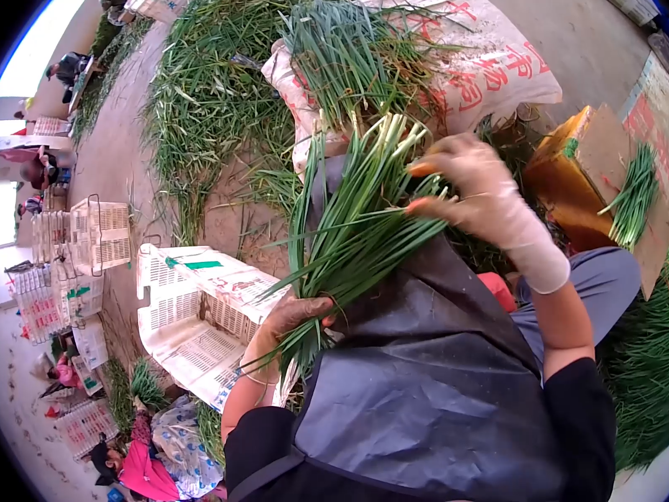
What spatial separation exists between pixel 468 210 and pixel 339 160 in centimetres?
21.1

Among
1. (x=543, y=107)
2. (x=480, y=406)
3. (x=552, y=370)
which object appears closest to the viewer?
(x=480, y=406)

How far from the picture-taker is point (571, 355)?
206mm

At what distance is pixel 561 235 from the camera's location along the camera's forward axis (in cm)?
61.4

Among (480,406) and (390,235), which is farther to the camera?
(390,235)

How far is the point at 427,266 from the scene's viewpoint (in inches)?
14.37

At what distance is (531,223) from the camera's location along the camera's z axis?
19.7 centimetres

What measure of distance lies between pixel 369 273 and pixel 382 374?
136 millimetres

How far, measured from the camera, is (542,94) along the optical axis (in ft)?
1.26

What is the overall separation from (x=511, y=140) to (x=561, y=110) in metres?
0.29

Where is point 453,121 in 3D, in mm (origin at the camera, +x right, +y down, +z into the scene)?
(260, -292, 478)

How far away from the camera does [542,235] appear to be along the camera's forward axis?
0.20 metres

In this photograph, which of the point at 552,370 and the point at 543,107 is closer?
the point at 552,370

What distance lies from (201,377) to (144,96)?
1858 millimetres

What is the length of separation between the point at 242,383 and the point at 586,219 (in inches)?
35.67

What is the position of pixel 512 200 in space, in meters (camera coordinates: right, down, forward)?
(0.173, -0.050, 0.203)

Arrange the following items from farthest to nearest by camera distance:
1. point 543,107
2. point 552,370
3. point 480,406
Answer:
point 543,107
point 552,370
point 480,406

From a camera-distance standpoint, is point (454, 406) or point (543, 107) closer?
point (454, 406)

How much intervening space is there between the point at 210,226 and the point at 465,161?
109.9 centimetres

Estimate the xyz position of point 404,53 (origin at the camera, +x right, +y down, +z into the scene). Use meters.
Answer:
(0.131, -0.405, 0.393)

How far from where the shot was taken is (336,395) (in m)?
0.24

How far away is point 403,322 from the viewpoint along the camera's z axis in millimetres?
318

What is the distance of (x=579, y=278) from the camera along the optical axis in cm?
33.1
